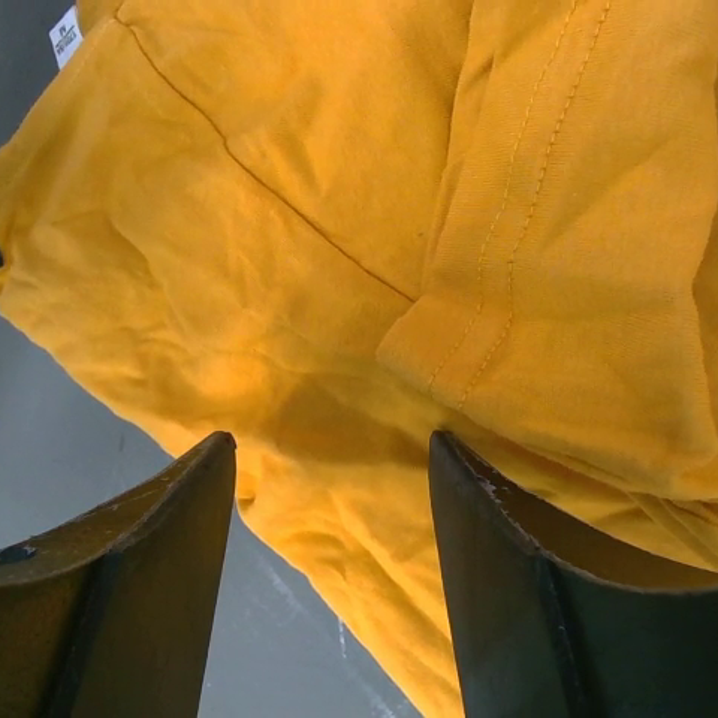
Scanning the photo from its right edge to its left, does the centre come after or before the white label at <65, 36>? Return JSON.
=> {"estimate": "before"}
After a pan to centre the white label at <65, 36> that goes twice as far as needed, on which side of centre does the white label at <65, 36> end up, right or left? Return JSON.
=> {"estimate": "right"}
